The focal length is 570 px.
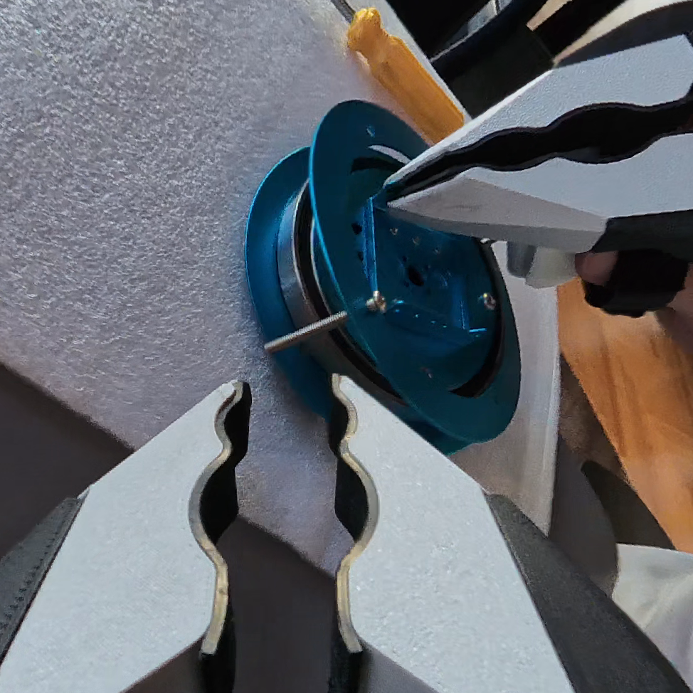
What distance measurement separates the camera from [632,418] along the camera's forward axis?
2356 millimetres

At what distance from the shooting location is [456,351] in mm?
200

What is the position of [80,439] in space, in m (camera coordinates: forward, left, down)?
(0.130, 0.064, 0.023)

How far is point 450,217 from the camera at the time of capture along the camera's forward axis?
0.19m

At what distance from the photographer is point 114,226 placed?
6.24 inches

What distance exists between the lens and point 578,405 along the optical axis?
2.05 m

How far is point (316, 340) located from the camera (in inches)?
6.71

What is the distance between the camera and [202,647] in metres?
0.06

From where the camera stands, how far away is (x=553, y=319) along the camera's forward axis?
0.35 m

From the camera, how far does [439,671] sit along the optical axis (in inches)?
2.51
